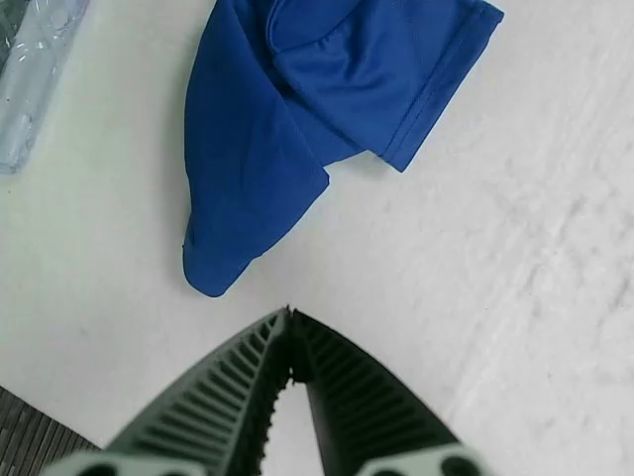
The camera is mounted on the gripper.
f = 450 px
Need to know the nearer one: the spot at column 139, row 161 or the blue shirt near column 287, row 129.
Pretty sure it's the blue shirt near column 287, row 129.
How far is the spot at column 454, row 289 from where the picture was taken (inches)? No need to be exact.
Somewhere near 11 inches.
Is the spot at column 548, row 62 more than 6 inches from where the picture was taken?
yep
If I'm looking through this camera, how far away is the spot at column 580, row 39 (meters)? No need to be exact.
Looks like 0.26 meters.
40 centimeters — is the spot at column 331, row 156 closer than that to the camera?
yep
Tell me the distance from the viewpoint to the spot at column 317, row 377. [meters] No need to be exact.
Roughly 0.10 meters from the viewpoint.
